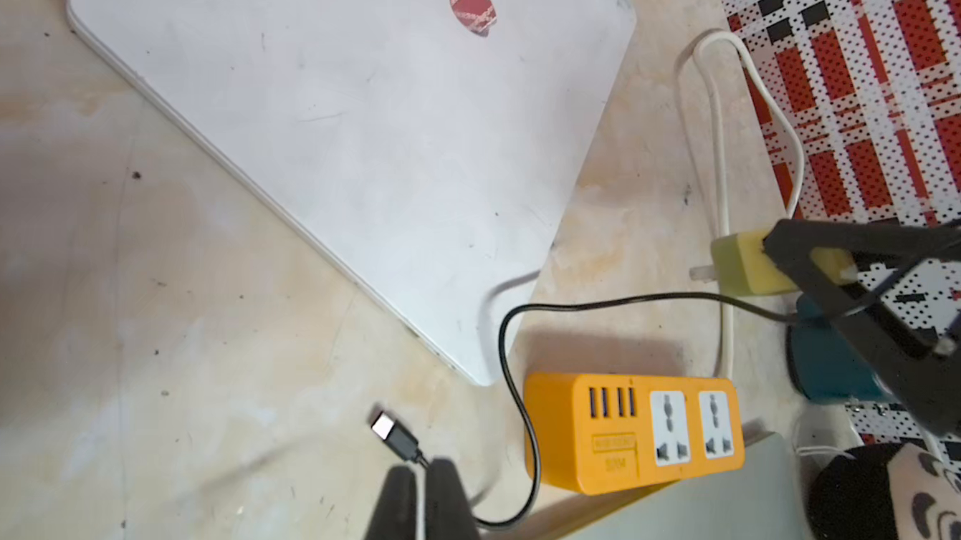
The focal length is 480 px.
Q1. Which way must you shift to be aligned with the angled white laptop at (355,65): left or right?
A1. left

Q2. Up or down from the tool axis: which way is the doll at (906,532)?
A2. down

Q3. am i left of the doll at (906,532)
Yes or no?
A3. yes

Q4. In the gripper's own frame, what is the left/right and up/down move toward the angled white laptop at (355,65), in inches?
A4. left by 1.1in, up by 1.9in

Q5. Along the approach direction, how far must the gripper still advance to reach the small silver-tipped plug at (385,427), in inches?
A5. 3.0in

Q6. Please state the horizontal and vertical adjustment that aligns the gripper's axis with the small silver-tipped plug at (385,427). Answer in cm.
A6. left by 1.3cm, down by 7.2cm

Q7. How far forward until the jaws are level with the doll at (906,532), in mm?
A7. 138mm

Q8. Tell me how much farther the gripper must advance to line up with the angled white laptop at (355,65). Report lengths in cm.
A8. 15.2cm

